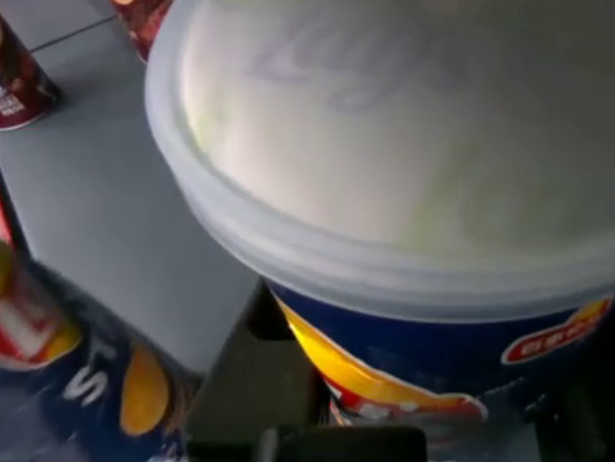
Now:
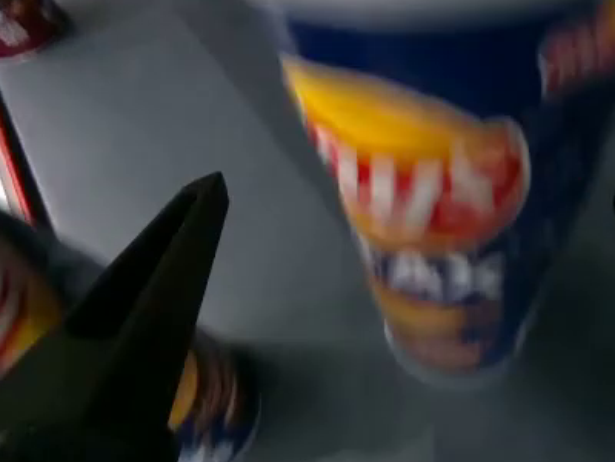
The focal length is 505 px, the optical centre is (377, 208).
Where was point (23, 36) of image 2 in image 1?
[20, 109]
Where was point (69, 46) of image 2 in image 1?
[61, 117]
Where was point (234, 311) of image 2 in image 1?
[201, 349]
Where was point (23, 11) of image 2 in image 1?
[22, 88]
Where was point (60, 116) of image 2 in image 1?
[51, 179]
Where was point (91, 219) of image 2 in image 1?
[76, 270]
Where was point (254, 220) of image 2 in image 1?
[221, 271]
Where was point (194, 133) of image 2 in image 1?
[171, 195]
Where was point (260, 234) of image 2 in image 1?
[226, 282]
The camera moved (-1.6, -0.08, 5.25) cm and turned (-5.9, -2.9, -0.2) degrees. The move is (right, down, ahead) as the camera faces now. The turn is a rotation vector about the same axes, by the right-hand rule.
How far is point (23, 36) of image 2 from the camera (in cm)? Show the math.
In image 1: (20, 109)
Lens distortion: small
Corrected for the turn = (20, 109) rotated by (5.9, 2.9, 0.2) degrees = (49, 57)
Shift in x = 49 − 23 = 26 px
Pixels from centre = 49 − 377 = -328 px
Depth = (focal length × move right − pixels from centre × move ahead) / shift = (505 × (-1.6) − (-328) × 5.25) / 26 = (-808 − (-1722)) / 26 = 914 / 26 = 35.2 cm
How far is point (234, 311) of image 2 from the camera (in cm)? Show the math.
In image 1: (201, 349)
Lens distortion: small
Corrected for the turn = (201, 349) rotated by (5.9, 2.9, 0.2) degrees = (232, 292)
Shift in y = 292 − 311 = -19 px
Pixels from centre = 292 − 208 = 84 px
Depth = (focal length × move down − pixels from centre × move ahead) / shift = (505 × (-0.08) − 84 × 5.25) / (-19) = (-40.4 − 441) / (-19) = -481.4 / (-19) = 25.3 cm
